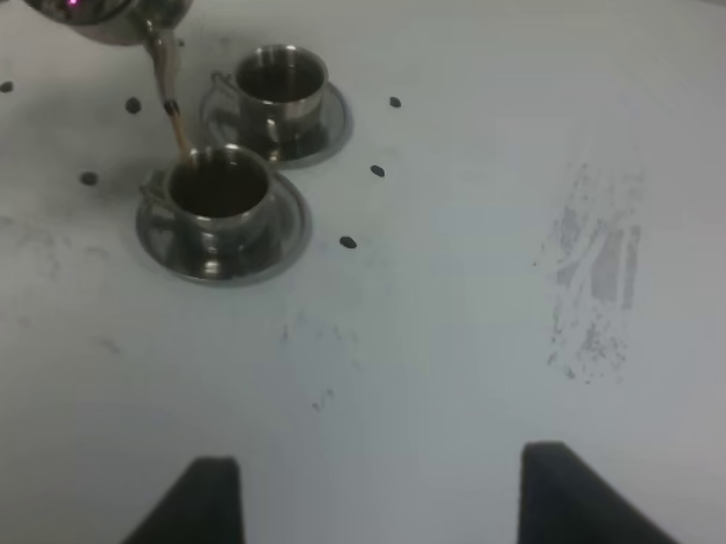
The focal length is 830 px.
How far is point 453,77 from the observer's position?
594 mm

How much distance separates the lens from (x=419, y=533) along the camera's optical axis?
14.41 inches

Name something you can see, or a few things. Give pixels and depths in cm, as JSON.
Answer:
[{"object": "cups", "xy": [225, 231], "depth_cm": 43.4}]

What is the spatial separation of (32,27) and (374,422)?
1.282 ft

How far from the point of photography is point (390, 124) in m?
0.553

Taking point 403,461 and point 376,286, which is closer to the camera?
point 403,461

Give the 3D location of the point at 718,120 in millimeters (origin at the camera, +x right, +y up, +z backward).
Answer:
(240, 103, -580)

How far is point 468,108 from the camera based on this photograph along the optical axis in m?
0.571

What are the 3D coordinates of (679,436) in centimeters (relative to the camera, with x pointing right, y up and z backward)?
(15.2, -7.9, -41.0)

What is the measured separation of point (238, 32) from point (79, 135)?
0.153 meters

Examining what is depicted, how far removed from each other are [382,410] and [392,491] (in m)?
0.043

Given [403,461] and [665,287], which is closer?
[403,461]

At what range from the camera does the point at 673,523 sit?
14.96 inches

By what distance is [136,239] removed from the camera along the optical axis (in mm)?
465

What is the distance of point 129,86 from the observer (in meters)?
0.555

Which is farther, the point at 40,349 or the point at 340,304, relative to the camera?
the point at 340,304

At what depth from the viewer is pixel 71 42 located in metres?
0.583

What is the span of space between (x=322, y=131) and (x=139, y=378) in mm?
207
